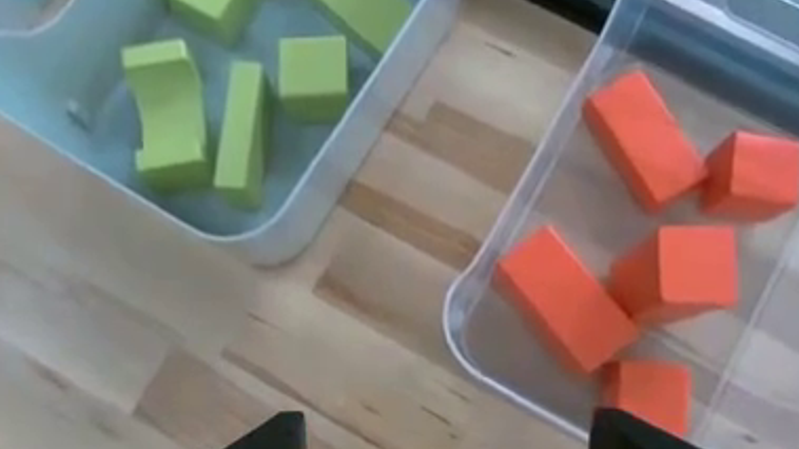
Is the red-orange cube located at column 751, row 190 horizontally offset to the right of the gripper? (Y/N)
Y.
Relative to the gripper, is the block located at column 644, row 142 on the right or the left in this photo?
Right.
